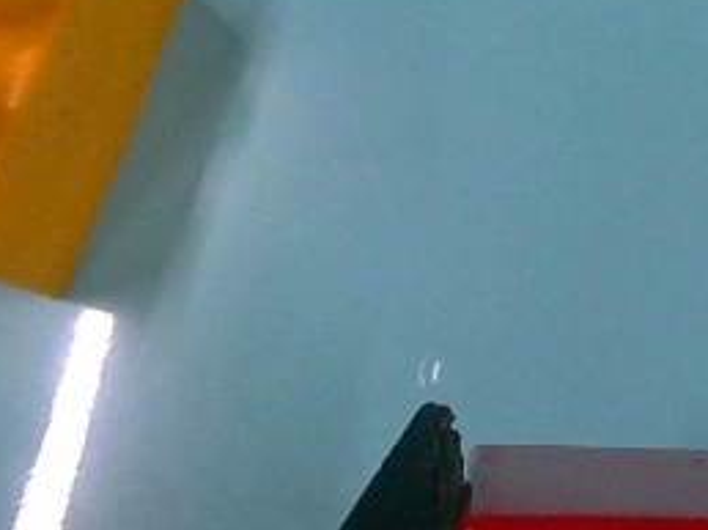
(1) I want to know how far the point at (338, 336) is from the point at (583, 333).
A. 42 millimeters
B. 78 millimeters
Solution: A
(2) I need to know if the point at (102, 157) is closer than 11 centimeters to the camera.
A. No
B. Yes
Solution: A
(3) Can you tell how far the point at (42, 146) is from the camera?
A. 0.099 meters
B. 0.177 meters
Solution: B
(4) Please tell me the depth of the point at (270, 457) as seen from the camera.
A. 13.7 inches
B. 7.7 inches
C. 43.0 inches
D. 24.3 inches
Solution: B
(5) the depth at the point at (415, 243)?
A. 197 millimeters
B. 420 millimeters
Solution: A
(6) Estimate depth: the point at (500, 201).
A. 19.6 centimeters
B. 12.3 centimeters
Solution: A
